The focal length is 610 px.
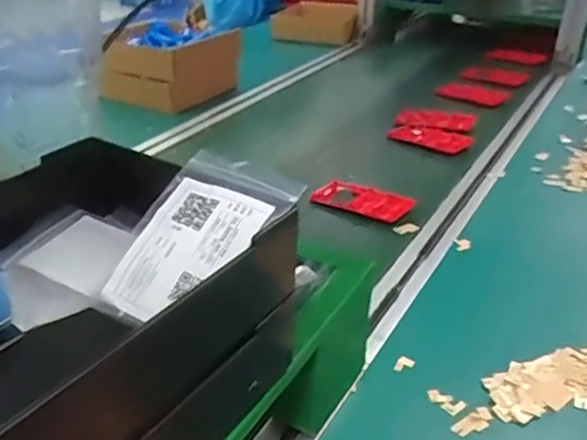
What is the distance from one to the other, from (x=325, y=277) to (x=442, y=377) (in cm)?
56.3

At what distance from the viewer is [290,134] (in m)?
1.382

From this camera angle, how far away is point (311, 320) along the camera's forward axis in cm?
41.6

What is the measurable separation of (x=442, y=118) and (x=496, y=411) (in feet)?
2.125

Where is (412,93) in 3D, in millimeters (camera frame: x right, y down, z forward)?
(225, -238, 1163)

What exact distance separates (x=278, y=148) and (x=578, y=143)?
0.660m

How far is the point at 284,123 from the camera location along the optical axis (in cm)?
135.4

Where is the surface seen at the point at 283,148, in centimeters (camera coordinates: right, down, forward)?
(-2.4, -16.4, 139.8)

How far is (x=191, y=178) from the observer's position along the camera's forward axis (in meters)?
0.336

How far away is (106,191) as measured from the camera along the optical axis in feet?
1.299

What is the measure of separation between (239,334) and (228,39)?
0.832 metres

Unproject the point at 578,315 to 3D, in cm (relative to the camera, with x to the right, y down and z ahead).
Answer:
(40.2, 13.4, 87.6)

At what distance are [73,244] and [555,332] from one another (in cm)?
76.0

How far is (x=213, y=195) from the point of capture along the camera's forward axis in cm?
32.1

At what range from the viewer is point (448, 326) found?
91.3 cm

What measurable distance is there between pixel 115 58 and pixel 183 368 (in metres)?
0.769

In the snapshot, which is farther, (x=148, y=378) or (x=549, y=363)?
(x=549, y=363)

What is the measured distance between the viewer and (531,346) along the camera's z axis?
913mm

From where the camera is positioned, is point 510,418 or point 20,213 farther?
point 510,418

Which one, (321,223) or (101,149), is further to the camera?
(321,223)

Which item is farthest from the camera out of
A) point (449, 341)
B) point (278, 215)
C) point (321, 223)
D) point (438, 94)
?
point (438, 94)

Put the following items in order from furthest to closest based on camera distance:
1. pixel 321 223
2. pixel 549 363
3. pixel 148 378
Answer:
pixel 321 223 > pixel 549 363 > pixel 148 378

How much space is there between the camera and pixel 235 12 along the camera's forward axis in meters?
1.869
